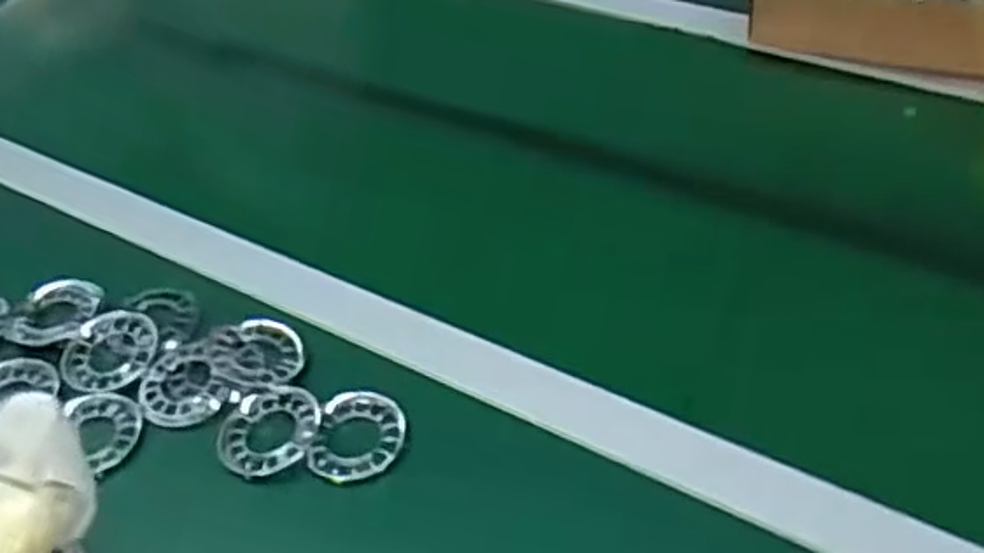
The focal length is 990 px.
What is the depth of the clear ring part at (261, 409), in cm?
55.8
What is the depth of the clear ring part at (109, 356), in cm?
61.2
